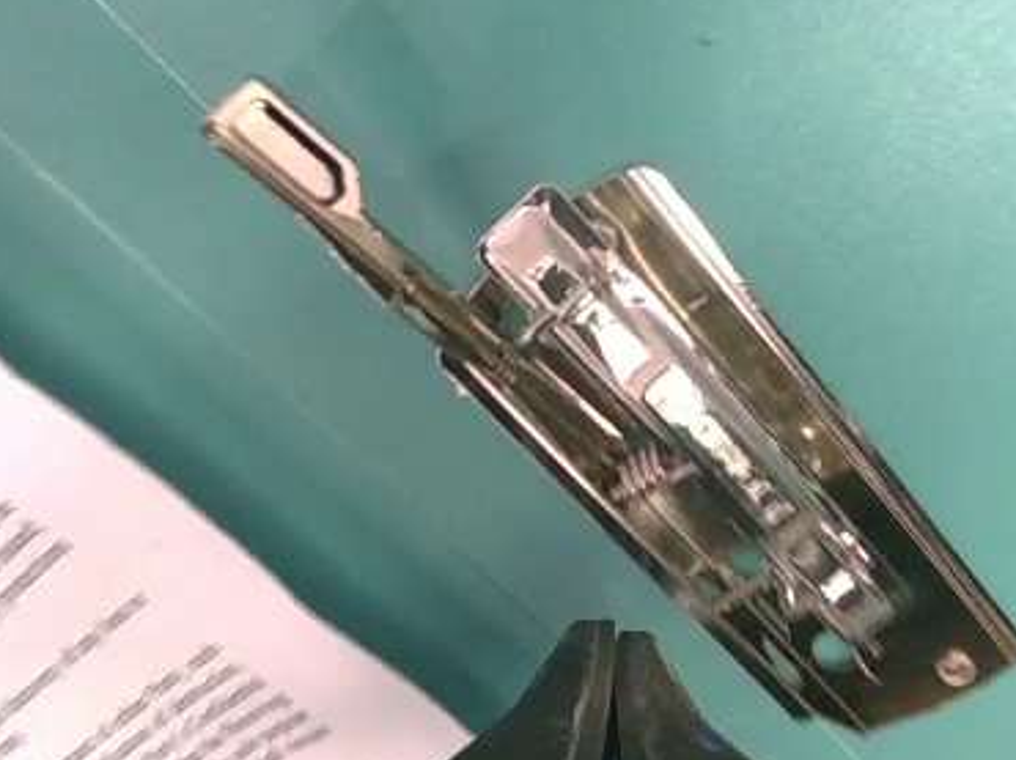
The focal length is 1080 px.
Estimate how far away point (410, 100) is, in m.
0.124
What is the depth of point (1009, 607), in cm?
16.5
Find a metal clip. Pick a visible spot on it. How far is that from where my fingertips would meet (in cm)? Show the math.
Where the fingertips would meet: at (613, 650), depth ≈ 14.9 cm
Metal clip: at (610, 338), depth ≈ 12.9 cm
Forward = object depth − fingertip depth = 12.9 − 14.9 = -2.0 cm
Right of the fingertips ≈ 0.0 cm
Down from the fingertips ≈ -4.0 cm
Distance = √(forward² + right² + down²) = √((-2.0)² + 0.0² + (-4.0)²) = 4.5 cm
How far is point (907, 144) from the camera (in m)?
0.127
